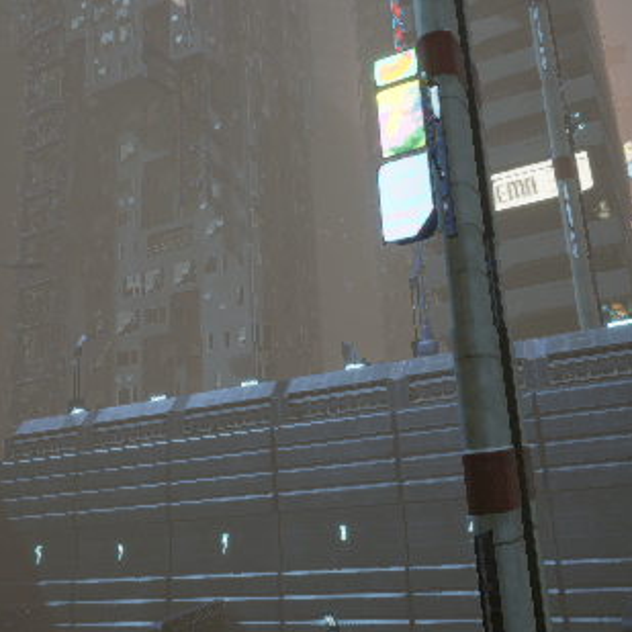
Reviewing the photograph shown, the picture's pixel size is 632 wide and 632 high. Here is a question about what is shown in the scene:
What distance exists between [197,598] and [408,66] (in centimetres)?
2561

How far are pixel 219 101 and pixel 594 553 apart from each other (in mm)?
44434

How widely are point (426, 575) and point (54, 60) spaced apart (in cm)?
5688

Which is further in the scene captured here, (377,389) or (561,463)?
(377,389)

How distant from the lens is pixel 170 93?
176 ft

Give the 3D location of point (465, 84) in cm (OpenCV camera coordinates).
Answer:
(339, -522, 1409)

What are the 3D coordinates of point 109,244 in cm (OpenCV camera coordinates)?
(-1672, -628, 5951)

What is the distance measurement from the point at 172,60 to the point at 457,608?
151ft

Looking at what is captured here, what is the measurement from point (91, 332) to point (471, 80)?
1974 inches

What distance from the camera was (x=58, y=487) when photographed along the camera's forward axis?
3699 cm

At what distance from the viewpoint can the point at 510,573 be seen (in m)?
11.6

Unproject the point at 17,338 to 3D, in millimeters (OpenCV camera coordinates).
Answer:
(-23605, 1563, 59753)

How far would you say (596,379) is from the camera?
938 inches

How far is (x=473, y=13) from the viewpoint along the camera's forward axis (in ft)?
136

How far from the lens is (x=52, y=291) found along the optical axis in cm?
6022

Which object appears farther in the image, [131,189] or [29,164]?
[29,164]

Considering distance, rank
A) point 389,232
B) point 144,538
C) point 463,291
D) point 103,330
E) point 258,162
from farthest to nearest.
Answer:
point 103,330, point 258,162, point 144,538, point 389,232, point 463,291

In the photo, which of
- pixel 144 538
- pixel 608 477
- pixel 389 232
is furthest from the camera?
pixel 144 538

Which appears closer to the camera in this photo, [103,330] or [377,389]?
[377,389]

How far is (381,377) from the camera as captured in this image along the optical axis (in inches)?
1116

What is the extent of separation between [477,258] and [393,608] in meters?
18.1

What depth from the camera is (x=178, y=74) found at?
54638mm

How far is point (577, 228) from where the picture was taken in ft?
86.9
